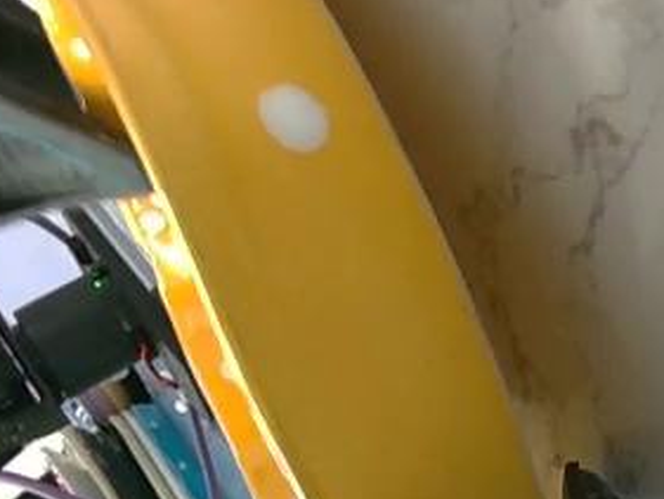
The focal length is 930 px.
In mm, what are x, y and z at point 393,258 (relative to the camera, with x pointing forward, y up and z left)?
(98, -1, -7)

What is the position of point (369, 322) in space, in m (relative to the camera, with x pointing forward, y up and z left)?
(0.095, -0.008, -0.004)

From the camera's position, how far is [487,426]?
98mm

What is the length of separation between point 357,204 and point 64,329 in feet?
1.636

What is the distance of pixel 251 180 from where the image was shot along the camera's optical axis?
0.311 feet

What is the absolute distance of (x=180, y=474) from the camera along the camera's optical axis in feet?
3.034

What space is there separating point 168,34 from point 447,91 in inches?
1.57

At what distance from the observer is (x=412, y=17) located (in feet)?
0.400

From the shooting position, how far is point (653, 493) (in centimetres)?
12.6

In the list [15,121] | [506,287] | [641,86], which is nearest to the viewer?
[641,86]

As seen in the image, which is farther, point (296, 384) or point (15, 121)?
point (15, 121)

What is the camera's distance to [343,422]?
0.301ft

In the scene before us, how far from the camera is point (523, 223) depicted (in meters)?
0.122

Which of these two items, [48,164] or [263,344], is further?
[48,164]

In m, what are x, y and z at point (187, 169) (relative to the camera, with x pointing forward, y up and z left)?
(0.093, 0.007, 0.013)

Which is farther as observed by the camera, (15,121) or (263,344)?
(15,121)

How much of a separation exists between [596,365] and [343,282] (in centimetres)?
4.7

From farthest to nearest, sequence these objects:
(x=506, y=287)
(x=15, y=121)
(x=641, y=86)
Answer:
1. (x=15, y=121)
2. (x=506, y=287)
3. (x=641, y=86)

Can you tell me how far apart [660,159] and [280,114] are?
0.039m

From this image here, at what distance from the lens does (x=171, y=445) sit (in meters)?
0.938

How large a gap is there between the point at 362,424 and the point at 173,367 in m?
0.484

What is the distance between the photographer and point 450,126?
12.7cm
